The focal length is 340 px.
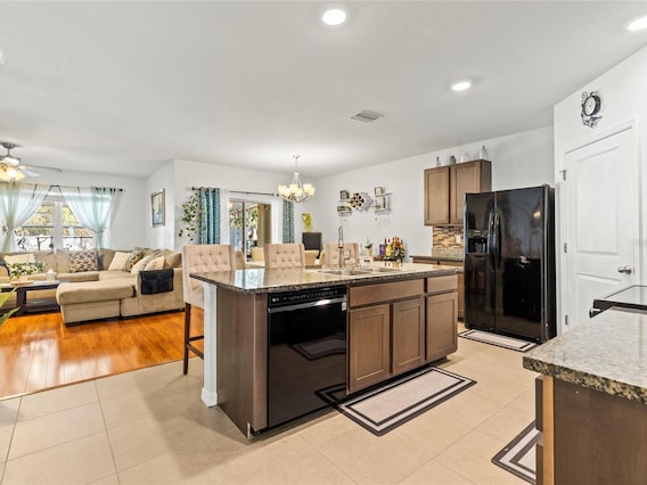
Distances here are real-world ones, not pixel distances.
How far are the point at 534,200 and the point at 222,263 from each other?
3398 mm

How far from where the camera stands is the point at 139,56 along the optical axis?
260 cm

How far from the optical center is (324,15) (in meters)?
2.18

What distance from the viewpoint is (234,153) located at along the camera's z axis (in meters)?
5.64

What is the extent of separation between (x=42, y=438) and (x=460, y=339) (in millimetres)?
3849

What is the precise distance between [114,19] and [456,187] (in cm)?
445

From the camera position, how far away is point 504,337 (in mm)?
4121

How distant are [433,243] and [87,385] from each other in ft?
16.2

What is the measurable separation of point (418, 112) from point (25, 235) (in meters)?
7.84

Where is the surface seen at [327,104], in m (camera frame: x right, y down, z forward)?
(0.04, -1.47, 3.62)

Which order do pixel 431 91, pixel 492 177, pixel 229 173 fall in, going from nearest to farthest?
1. pixel 431 91
2. pixel 492 177
3. pixel 229 173

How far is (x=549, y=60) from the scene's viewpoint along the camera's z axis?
2819 millimetres

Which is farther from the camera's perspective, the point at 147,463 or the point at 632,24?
the point at 632,24

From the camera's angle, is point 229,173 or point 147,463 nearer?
point 147,463

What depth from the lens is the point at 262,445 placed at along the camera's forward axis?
1.92 metres

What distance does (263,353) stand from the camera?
76.3 inches

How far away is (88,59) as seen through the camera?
264cm

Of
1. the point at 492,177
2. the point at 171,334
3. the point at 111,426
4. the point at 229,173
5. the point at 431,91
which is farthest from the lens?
the point at 229,173

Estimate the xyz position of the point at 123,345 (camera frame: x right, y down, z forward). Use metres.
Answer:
(-2.17, 1.12, 3.59)

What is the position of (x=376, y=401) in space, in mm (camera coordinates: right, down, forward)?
(376, 1142, 2463)

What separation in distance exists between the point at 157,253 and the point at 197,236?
0.77 meters

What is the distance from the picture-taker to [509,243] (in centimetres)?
406
